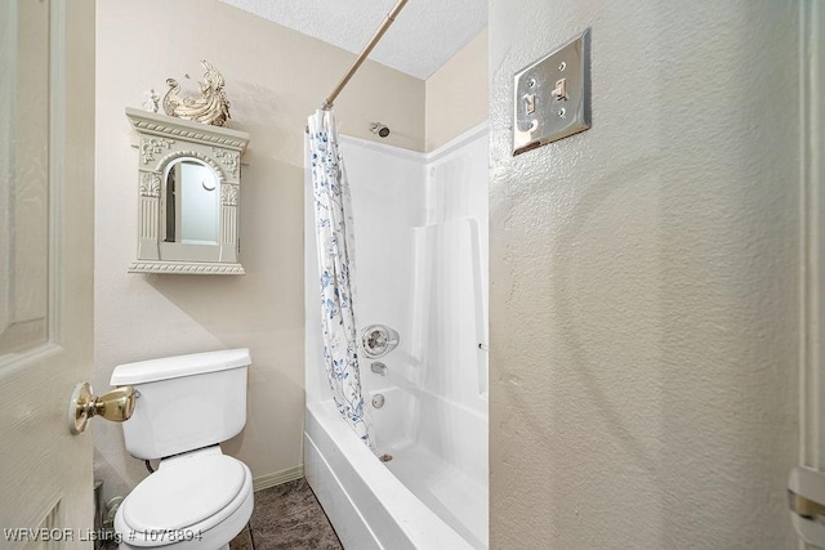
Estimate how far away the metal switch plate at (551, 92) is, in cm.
46.9
